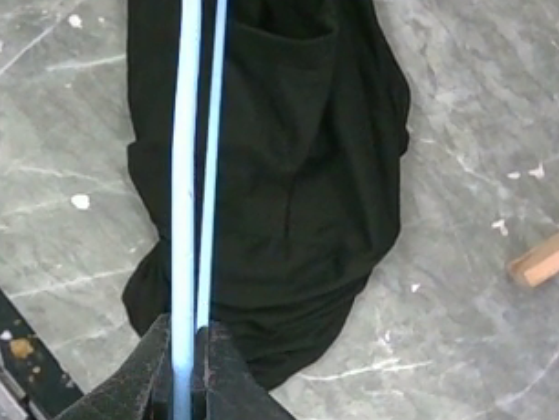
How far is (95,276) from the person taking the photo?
43.8cm

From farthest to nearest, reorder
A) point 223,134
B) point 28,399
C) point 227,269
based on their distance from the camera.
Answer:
1. point 28,399
2. point 227,269
3. point 223,134

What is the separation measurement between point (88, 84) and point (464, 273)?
26.5 cm

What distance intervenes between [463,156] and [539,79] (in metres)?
0.067

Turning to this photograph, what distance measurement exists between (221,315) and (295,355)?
2.08 inches

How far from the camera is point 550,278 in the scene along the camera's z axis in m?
0.482

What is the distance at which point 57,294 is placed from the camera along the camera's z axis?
436 mm

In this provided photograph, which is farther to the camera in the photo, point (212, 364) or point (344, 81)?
point (344, 81)

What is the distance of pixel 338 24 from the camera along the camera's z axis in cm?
40.0

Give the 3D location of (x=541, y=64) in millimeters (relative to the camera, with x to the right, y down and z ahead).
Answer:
(163, -90, 465)

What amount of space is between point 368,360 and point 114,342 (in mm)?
164

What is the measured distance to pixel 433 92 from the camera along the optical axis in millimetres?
457

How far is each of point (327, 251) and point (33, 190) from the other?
0.181 metres

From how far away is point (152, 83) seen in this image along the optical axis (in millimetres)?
390

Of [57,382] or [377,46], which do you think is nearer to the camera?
[377,46]

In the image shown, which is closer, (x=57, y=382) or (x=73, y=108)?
(x=73, y=108)

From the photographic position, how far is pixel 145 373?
107 mm

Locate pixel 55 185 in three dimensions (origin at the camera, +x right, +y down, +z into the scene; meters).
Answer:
(-0.136, -0.015, 0.429)

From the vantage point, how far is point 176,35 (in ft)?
1.232

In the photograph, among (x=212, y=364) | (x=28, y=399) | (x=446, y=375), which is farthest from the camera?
(x=446, y=375)

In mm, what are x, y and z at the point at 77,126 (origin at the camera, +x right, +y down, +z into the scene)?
(-122, -50, 427)

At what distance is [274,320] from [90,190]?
137mm

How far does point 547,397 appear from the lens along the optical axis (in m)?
0.492
